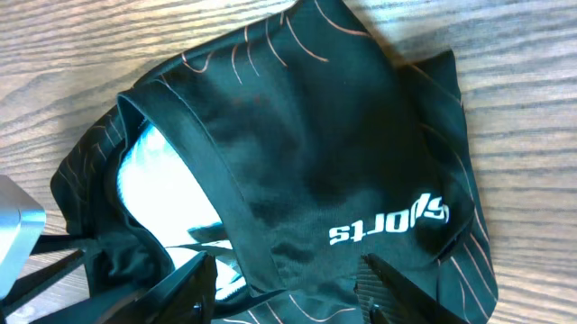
From the hand camera, give the black fabric at pixel [315, 135]'s vertical offset from the gripper centerline.
3.2 cm up
How far should I advance the hand so its fingertips are level with the black fabric at pixel [315, 135]?
3.8 cm
The black fabric at pixel [315, 135] sideways from the fingers: how far?
1.2 cm to the right
